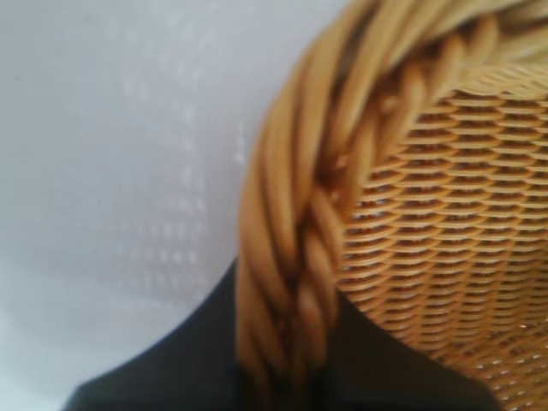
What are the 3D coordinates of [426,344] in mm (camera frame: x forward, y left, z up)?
(195, -66, -66)

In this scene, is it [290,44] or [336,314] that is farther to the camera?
[290,44]

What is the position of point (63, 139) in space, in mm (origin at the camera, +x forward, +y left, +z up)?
(130, 63, 17)

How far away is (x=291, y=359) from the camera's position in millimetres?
89

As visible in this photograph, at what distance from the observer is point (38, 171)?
13.1 cm

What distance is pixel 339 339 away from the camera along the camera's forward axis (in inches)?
2.97

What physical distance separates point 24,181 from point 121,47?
0.162ft

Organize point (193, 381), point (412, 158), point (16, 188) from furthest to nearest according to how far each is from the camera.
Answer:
point (412, 158)
point (16, 188)
point (193, 381)

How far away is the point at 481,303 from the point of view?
0.20 meters

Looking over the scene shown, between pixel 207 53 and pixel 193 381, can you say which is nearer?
pixel 193 381

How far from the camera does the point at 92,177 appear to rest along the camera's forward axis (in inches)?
5.41

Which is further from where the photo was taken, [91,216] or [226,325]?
[91,216]

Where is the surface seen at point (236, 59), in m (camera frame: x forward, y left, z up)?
(0.136, 0.013, 0.042)

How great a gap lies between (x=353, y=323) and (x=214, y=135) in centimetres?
8.4

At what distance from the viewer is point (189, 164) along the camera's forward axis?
146 mm

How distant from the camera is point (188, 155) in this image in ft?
0.47

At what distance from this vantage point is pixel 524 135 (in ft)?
0.55

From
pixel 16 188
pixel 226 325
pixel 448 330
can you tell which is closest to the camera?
pixel 226 325

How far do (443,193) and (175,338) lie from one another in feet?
0.41

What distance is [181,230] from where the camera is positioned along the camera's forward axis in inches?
6.12

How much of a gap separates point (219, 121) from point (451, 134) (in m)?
0.08

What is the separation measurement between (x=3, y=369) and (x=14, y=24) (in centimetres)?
11.7
